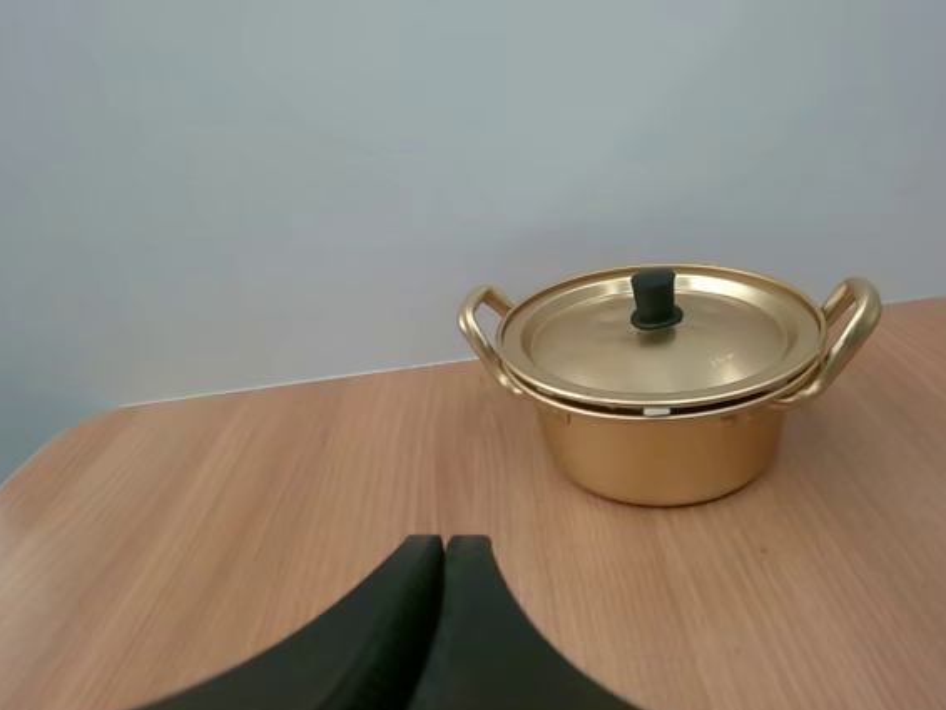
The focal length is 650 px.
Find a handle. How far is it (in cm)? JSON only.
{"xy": [859, 318], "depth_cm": 29.2}
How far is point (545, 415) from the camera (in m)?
0.324
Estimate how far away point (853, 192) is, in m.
0.449
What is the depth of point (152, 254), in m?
0.452
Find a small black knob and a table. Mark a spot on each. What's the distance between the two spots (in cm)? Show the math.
Small black knob: at (652, 298), depth ≈ 32.4 cm
Table: at (224, 500), depth ≈ 39.1 cm
Difference across the image ≈ 26.8 cm
Depth difference = 39.1 - 32.4 = 6.7 cm
Distance = sqrt(difference across the image^2 + depth difference^2) = sqrt(26.8^2 + 6.7^2) = 27.6 cm
